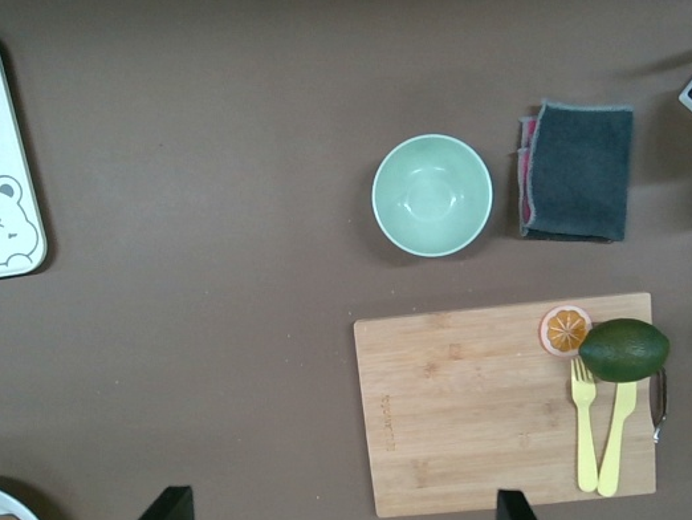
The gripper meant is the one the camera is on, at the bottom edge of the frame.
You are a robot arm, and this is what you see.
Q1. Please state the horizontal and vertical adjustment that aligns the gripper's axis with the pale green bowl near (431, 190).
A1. Go 6.6 centimetres right and 14.8 centimetres up.

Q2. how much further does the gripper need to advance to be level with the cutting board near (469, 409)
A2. Approximately 41.4 centimetres.

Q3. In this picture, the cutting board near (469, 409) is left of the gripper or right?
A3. From what I can see, right.

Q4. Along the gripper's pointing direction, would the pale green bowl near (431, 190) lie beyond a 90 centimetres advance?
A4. No.

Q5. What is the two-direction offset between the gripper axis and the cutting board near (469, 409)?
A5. Go 11.3 centimetres right and 9.6 centimetres down.

